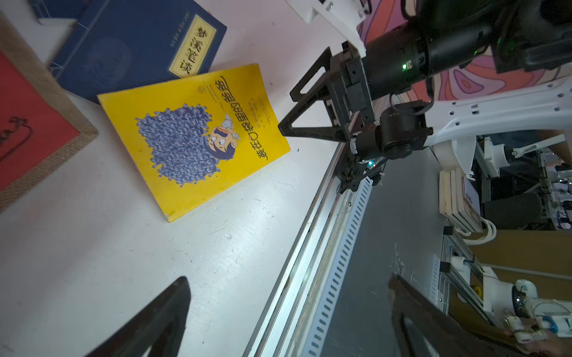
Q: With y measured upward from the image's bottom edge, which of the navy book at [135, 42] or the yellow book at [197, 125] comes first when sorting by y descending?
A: The navy book.
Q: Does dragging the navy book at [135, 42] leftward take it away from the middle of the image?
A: Yes.
